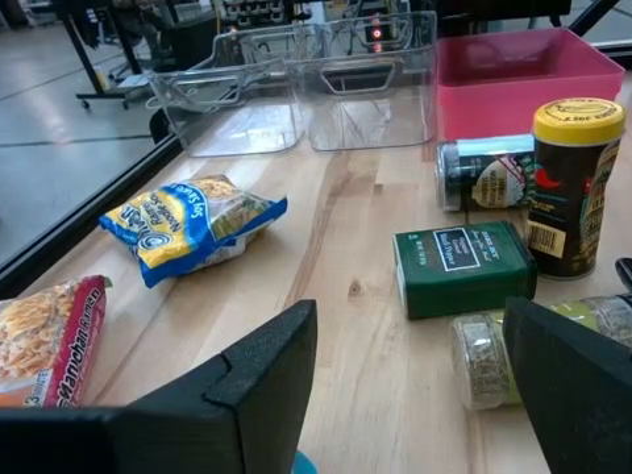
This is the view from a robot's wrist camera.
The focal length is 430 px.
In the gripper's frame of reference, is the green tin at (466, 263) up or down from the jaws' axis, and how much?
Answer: down 5 centimetres
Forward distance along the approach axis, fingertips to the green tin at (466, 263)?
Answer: 14 centimetres
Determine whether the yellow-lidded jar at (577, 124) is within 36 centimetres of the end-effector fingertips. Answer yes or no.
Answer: yes
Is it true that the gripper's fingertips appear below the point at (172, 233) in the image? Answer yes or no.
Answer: yes
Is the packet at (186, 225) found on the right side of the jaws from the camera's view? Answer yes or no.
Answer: no
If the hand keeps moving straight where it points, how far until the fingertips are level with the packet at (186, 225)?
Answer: 22 centimetres
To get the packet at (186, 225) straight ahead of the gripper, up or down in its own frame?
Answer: down
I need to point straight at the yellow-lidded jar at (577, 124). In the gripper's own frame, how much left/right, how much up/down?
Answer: right 10 centimetres; up 4 centimetres
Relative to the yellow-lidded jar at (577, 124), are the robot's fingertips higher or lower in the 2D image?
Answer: lower
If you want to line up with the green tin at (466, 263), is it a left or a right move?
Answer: right
